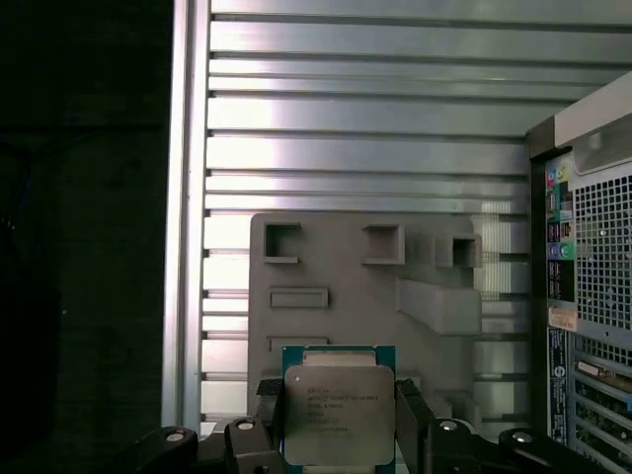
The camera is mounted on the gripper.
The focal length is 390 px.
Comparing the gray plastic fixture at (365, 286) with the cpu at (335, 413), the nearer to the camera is the cpu.
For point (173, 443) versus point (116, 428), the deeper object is point (116, 428).
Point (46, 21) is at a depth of 122.1 cm.
